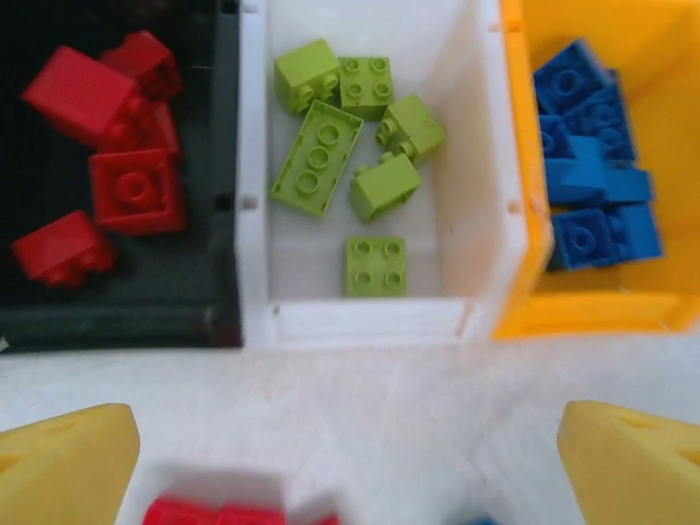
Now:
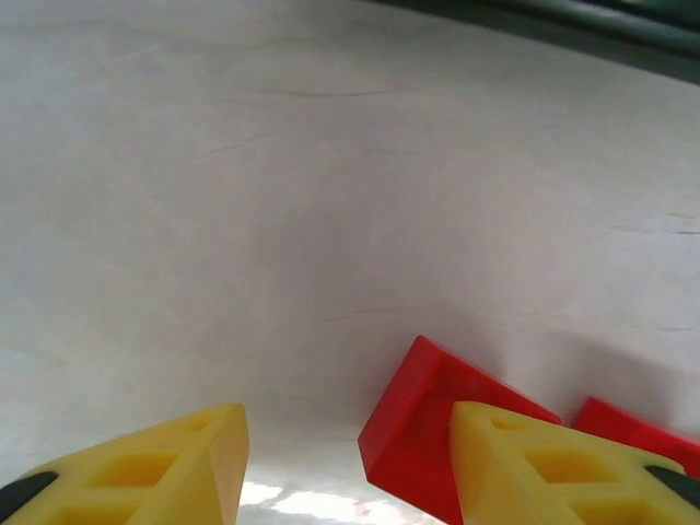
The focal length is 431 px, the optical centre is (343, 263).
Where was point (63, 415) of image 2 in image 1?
out of view
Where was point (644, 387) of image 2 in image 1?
[264, 488]
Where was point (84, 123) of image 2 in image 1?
out of view
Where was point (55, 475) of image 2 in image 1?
on the gripper
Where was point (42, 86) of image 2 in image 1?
out of view
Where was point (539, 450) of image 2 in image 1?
on the gripper
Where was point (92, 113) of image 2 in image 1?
out of view
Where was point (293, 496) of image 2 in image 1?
out of view
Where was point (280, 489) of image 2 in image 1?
out of view
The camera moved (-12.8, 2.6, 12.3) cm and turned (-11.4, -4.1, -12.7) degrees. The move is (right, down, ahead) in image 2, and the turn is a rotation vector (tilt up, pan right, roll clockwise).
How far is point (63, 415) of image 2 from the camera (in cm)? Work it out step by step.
Same point in image 1: out of view, so can't triangulate
Depth ~ 10.6 cm
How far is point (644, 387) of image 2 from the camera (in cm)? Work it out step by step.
Same point in image 1: (264, 488)
Lens distortion: small
Corrected for the turn = (264, 488) rotated by (11.4, 4.1, 12.7) degrees = (266, 369)
Shift in x = 266 - 644 = -378 px
Pixels from centre = 266 - 343 = -77 px
Depth = (focal length * move right - pixels from centre * move ahead) / shift = (431 * (-12.8) - (-77) * 12.3) / (-378) = (-5516.8 - (-947.1)) / (-378) = -4569.7 / (-378) = 12.1 cm
